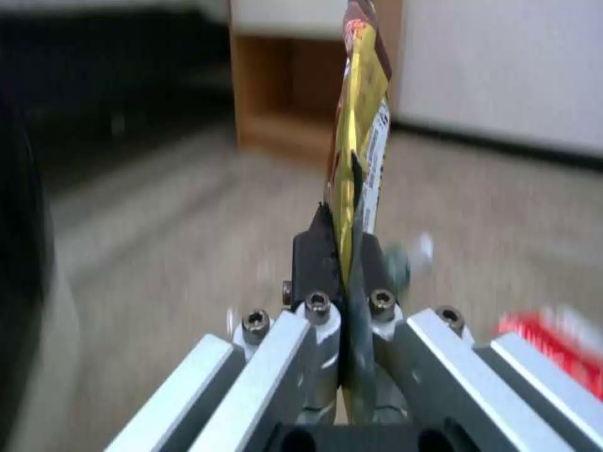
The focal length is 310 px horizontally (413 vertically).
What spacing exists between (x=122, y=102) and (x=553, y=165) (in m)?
1.194

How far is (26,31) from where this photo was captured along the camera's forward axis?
1.821ft

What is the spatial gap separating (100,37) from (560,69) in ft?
3.737

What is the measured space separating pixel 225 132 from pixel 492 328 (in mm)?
1015

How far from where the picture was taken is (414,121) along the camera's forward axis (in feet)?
3.427

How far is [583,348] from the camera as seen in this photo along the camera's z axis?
0.386 m

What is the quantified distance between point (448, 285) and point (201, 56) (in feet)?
2.664

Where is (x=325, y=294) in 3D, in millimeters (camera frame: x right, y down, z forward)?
(8, 16, 100)

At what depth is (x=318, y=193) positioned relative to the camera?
81.8cm

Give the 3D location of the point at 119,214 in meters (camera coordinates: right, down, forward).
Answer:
(-0.450, -0.023, 0.747)

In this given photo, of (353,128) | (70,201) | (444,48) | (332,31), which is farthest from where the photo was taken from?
(444,48)

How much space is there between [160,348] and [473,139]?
97.7cm

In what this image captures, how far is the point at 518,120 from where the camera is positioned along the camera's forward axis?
89.2 cm

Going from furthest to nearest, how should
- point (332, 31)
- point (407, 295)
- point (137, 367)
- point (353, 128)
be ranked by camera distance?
1. point (332, 31)
2. point (407, 295)
3. point (137, 367)
4. point (353, 128)

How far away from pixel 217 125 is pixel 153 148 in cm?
28.7

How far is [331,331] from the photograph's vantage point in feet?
0.301

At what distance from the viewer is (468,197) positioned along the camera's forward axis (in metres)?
0.792

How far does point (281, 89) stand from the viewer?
1078mm

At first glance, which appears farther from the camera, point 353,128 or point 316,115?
point 316,115

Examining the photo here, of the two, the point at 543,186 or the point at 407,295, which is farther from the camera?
the point at 543,186

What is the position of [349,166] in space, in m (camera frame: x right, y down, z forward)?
(0.018, -0.017, 0.116)

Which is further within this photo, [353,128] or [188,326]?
[188,326]

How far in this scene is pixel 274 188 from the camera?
0.839 m
